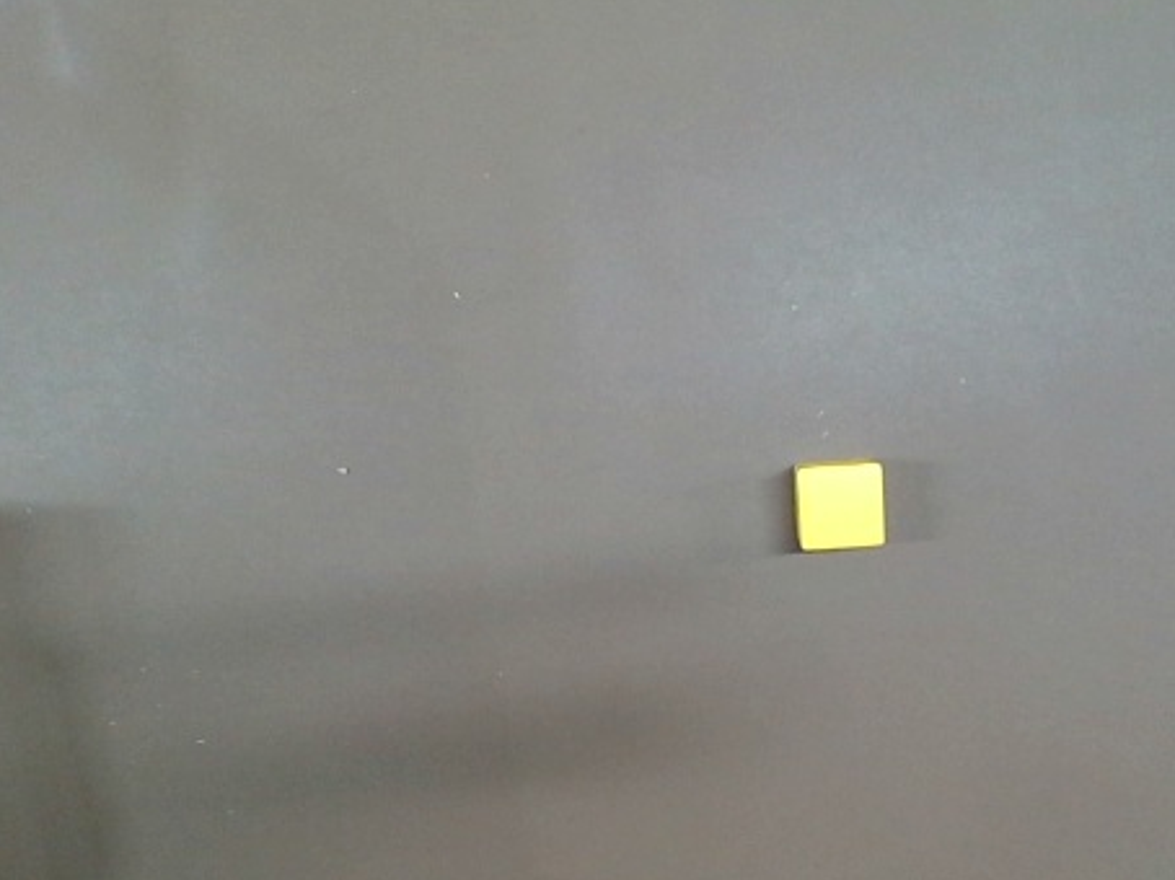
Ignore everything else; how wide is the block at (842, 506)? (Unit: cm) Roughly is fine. 5
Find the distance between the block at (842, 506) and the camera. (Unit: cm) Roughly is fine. 61
